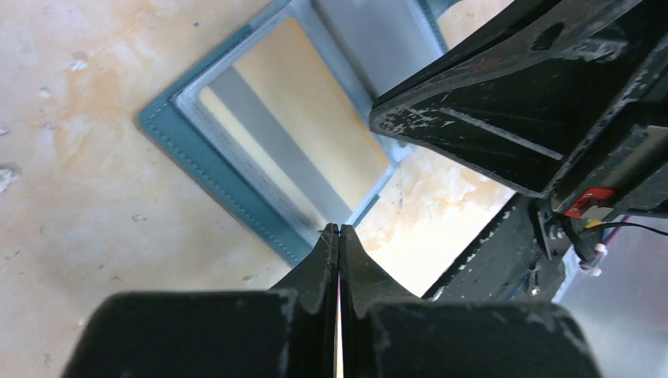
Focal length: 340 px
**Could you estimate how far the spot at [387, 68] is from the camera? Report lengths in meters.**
Maybe 0.177 m.

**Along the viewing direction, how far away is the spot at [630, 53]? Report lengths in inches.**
Close to 3.5 in.

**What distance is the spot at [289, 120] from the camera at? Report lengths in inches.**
Close to 5.8 in.

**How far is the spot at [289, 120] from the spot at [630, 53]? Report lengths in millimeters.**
Close to 115 mm.

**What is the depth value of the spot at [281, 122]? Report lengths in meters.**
Around 0.145 m.

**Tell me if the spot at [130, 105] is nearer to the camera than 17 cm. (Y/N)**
Y.

